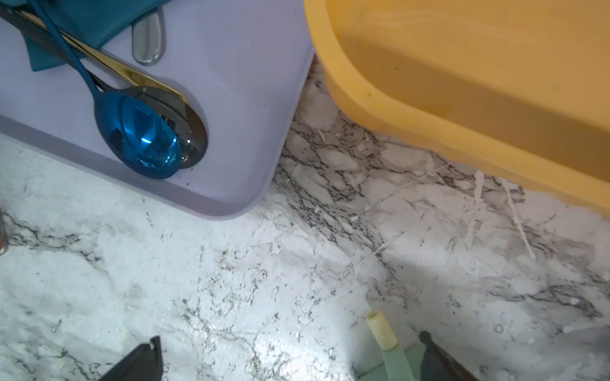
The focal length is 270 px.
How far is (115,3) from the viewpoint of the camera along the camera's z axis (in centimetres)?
16.1

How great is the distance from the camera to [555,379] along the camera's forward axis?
0.177m

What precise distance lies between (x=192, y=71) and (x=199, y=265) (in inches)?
4.59

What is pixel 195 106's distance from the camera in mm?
169

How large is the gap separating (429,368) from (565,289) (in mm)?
146

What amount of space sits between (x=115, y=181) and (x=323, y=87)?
13.8cm

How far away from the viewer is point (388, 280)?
174mm

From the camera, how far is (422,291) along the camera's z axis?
0.175 metres

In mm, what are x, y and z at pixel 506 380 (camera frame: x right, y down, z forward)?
(125, 112, 176)

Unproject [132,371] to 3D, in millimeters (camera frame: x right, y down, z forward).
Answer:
(-51, 50, 74)

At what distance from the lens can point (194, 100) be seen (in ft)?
0.556

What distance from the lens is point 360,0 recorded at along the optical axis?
17.0 centimetres

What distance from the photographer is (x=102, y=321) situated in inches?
6.65

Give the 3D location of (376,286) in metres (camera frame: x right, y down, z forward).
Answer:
(0.044, 0.057, 0.174)

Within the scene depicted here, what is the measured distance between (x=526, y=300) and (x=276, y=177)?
6.64 inches

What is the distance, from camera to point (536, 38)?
17.5 centimetres

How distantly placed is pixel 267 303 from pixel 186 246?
6.3 centimetres

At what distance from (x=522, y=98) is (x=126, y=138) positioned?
9.24 inches
